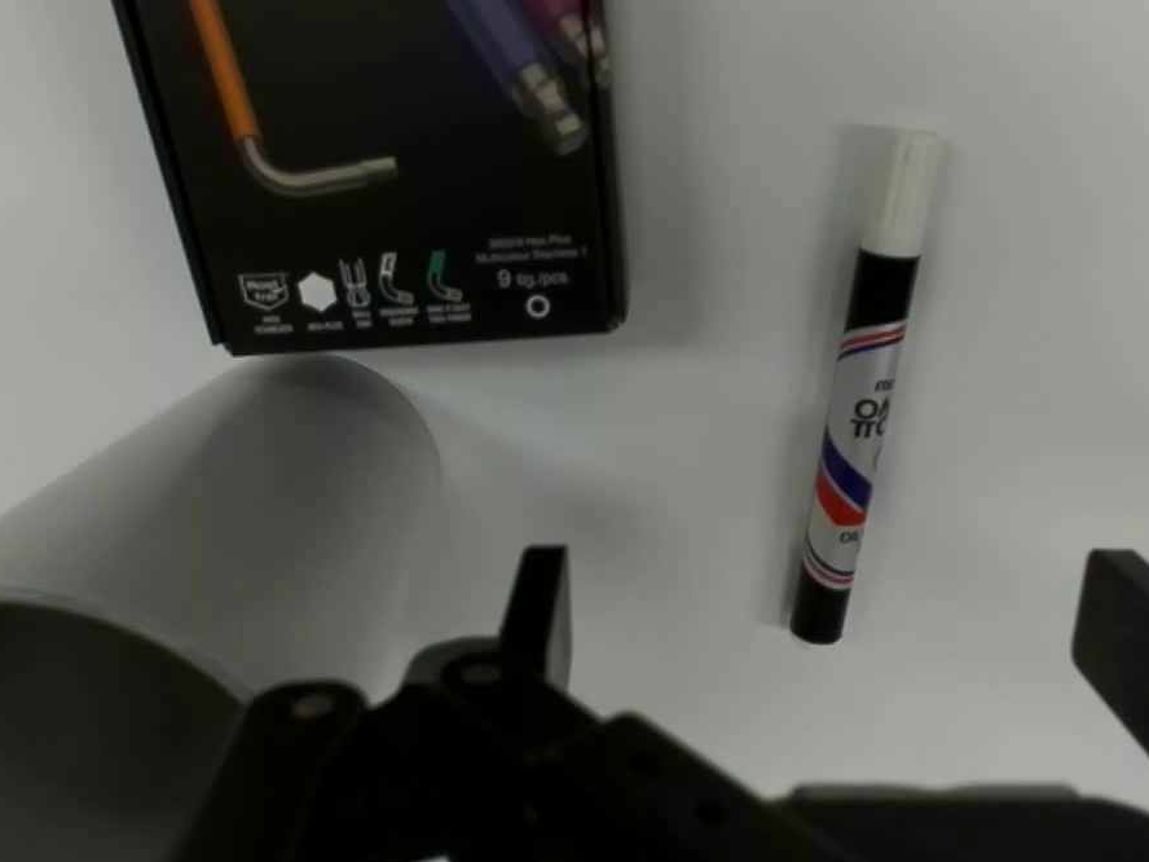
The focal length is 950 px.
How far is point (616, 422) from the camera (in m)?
0.263
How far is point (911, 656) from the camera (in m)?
0.299
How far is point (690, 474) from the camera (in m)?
0.270
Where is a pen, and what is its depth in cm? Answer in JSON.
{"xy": [890, 243], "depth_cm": 22.7}
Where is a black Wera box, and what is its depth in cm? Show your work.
Pixel: (384, 131)
Endpoints: (165, 178), (614, 152)
Span in pixels = √((614 - 165)² + (178 - 152)²) = 450 px
Physical span ≈ 9.6 cm
Depth = focal length · physical span / span in pixels = 950 · 9.6 / 450 = 20.3 cm
